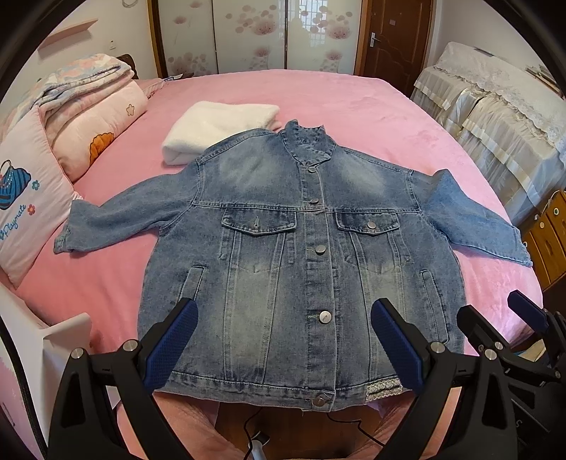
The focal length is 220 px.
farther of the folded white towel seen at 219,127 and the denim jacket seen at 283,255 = The folded white towel.
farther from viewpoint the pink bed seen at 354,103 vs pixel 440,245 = The pink bed seen at 354,103.
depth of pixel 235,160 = 44.5 cm.
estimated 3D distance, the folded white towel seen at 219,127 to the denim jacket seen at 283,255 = 38.7 cm.
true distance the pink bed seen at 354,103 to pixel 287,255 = 80.2 cm.
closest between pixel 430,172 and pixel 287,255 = Pixel 287,255.
